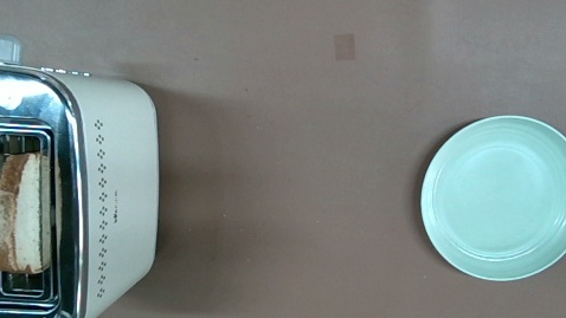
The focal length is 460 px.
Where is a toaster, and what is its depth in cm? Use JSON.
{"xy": [55, 160], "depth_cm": 37.9}
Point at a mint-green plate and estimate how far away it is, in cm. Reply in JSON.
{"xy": [505, 185], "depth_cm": 55.2}
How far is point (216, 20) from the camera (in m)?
0.541
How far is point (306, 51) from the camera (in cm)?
54.4
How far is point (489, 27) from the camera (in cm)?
53.9
